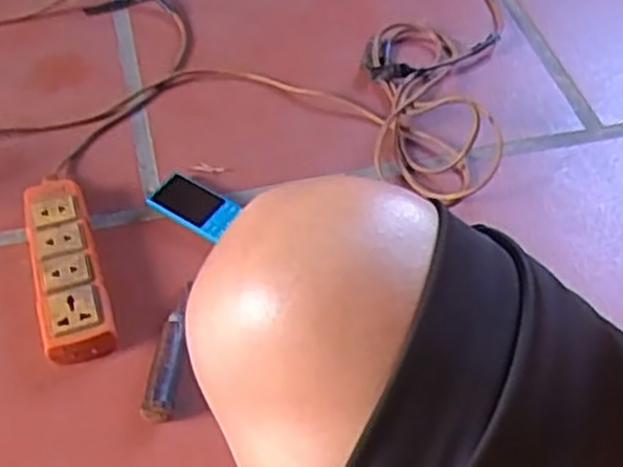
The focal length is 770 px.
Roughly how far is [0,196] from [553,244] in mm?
598

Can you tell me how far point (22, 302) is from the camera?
734mm

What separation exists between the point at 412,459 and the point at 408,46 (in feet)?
2.630

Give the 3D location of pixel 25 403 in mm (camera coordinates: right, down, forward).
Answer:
(-253, 151, 680)

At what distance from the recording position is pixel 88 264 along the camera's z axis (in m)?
0.723

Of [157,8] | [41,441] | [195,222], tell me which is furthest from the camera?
[157,8]

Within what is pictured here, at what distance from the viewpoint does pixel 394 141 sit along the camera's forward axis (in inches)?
35.28

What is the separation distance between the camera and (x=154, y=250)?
2.595 feet

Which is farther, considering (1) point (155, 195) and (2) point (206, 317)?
(1) point (155, 195)

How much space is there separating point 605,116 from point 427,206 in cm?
73.2

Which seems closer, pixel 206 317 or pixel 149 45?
pixel 206 317

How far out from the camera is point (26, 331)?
716mm

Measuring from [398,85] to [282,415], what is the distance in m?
0.720

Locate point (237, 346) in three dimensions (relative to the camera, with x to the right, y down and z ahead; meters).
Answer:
(-0.024, 0.037, 0.250)

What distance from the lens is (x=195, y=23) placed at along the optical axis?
41.85 inches

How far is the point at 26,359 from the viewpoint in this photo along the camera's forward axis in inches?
27.57

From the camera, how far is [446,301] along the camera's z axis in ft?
0.811

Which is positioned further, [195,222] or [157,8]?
[157,8]

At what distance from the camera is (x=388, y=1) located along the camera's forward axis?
115.4cm

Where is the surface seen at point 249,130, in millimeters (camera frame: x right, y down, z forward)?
(-70, -117, 872)

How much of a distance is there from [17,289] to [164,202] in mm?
167

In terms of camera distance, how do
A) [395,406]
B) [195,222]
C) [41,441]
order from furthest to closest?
1. [195,222]
2. [41,441]
3. [395,406]

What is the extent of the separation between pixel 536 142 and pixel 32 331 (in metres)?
0.591
